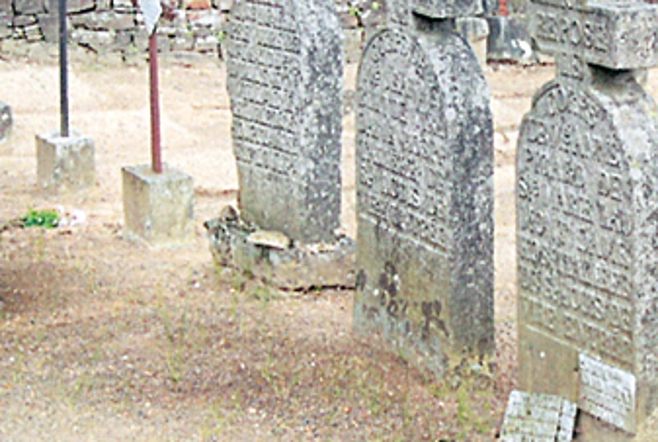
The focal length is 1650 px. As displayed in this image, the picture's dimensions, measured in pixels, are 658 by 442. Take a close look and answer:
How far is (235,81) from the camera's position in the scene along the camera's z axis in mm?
8649

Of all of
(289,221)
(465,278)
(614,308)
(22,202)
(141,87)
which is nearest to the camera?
(614,308)

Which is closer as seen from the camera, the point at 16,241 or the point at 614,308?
the point at 614,308

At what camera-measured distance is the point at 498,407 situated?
6.68m

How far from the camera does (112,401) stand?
6632mm

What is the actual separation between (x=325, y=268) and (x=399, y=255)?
3.75ft

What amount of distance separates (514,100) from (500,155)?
215cm

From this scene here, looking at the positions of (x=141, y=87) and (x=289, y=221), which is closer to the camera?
(x=289, y=221)

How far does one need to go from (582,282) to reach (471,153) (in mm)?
974

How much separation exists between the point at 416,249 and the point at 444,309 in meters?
0.32

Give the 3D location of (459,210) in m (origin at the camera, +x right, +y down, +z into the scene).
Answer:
(0.54, -0.04, 6.80)

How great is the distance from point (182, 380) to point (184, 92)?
7.37m

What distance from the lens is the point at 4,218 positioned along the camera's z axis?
9913mm

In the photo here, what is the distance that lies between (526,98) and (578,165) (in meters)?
8.45

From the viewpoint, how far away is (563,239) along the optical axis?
610cm

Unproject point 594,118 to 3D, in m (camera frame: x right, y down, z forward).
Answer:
(0.95, -0.37, 5.85)

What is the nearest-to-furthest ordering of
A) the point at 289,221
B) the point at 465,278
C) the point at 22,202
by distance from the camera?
the point at 465,278 → the point at 289,221 → the point at 22,202

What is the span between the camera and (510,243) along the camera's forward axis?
976cm

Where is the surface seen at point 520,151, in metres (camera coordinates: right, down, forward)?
(0.74, -0.27, 6.31)

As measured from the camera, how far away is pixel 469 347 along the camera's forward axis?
6.93m

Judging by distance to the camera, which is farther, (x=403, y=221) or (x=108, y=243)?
(x=108, y=243)

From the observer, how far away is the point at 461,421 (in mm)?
6530

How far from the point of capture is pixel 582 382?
608cm
